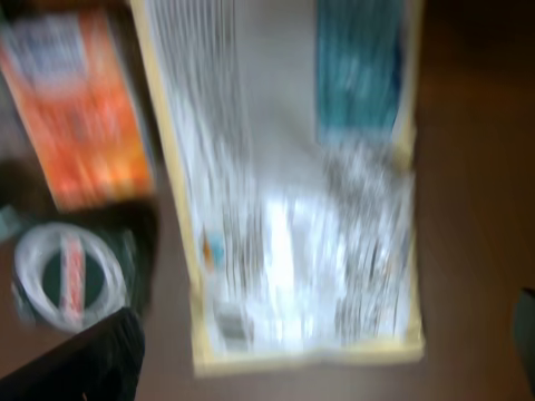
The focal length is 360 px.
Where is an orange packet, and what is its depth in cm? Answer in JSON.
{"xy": [57, 56], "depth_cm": 15.5}
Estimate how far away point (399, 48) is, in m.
0.14
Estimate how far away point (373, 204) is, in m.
0.15
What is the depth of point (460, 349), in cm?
22.4
